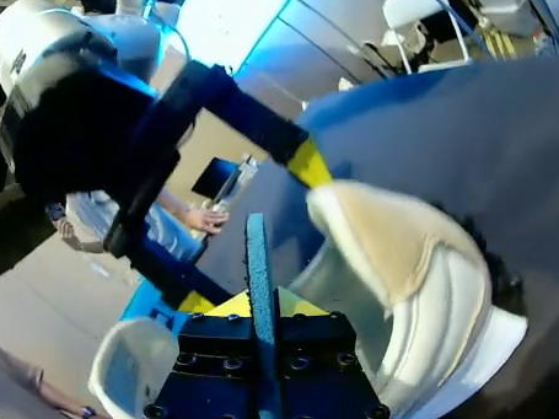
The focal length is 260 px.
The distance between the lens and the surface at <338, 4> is 162 centimeters.
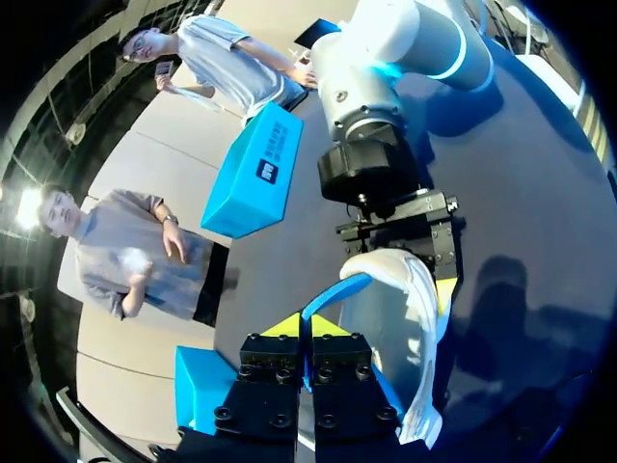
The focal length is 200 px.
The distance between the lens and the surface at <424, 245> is 22 centimeters.
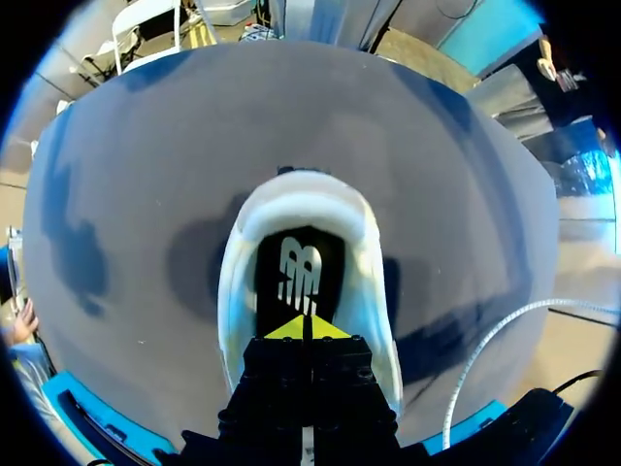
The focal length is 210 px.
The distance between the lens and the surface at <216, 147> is 17 centimeters.
